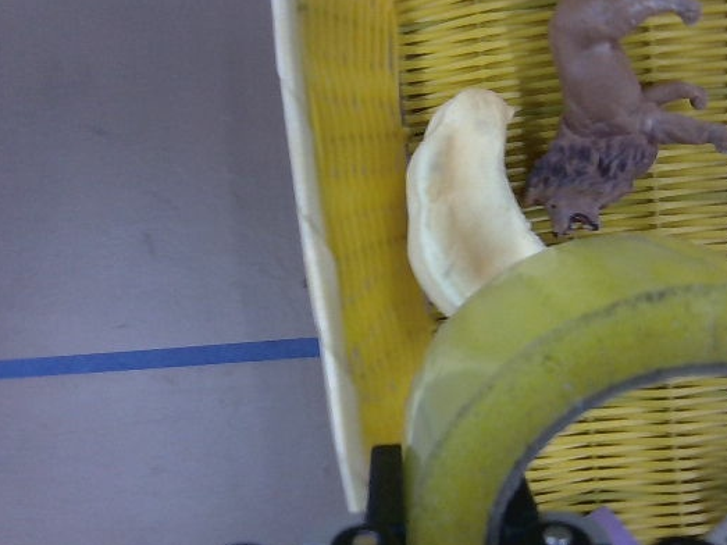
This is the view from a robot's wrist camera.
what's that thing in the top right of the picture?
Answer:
a brown toy lion
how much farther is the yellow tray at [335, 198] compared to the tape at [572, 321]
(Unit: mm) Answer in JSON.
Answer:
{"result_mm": 134}
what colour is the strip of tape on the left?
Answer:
blue
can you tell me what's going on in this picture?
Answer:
a curved, yellow-green thing that looks like a banana is right up close to the camera, by the dark gripper parts at the bottom. behind it is a yellow woven basket with a pale curved object and a small animal figure inside. the basket sits on a plain greyish surface with a strip of tape on it.
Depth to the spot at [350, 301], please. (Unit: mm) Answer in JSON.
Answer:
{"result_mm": 251}
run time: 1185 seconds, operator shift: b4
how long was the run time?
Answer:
the run time was 1185 seconds.
